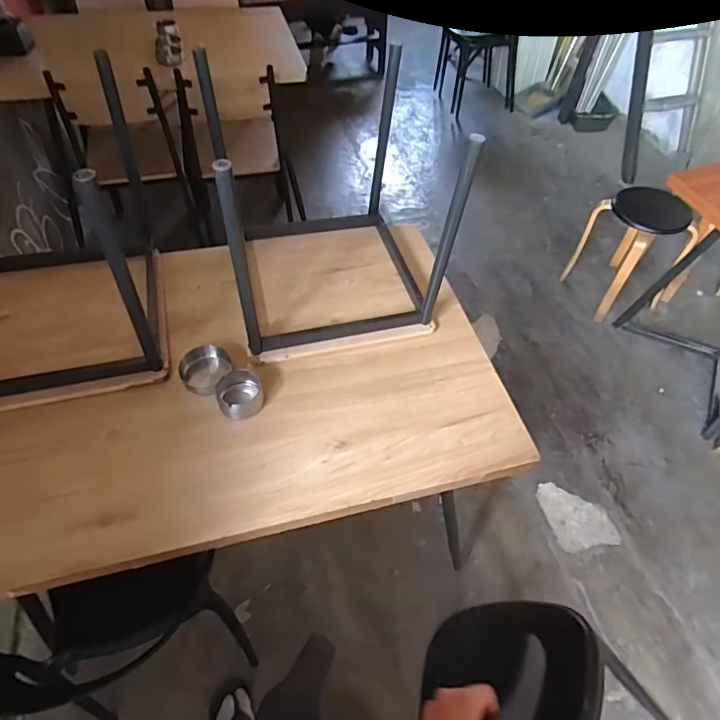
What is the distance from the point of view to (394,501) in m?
0.811

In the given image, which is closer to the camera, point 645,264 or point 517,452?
point 517,452

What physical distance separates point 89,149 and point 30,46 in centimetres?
46.9

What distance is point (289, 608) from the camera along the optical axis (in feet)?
4.504

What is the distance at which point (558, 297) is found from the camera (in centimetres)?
225.2

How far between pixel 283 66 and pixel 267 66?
7.8 centimetres

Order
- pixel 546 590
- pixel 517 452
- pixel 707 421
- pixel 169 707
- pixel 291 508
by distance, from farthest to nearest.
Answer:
pixel 707 421
pixel 546 590
pixel 169 707
pixel 517 452
pixel 291 508

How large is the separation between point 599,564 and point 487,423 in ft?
2.916

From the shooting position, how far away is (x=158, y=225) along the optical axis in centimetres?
227.0

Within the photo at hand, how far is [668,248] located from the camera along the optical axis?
2.034m

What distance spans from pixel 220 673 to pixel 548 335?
166.0cm

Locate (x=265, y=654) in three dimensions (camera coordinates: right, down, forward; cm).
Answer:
(-26.3, 82.1, 131.7)

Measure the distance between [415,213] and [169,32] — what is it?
4.611 feet

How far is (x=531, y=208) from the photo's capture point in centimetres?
269.3

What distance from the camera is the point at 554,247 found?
235.4 cm

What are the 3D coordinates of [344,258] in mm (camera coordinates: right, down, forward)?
(-38, -248, 1154)

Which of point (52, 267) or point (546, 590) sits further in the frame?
point (546, 590)

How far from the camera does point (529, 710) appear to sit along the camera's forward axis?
0.550 m

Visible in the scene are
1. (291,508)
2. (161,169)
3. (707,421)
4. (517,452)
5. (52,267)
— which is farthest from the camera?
(161,169)

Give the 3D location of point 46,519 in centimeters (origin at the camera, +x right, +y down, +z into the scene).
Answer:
(-48.4, 24.6, 73.1)

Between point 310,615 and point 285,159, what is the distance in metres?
1.773

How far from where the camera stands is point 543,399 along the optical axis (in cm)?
183.5

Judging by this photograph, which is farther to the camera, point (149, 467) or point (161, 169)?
point (161, 169)
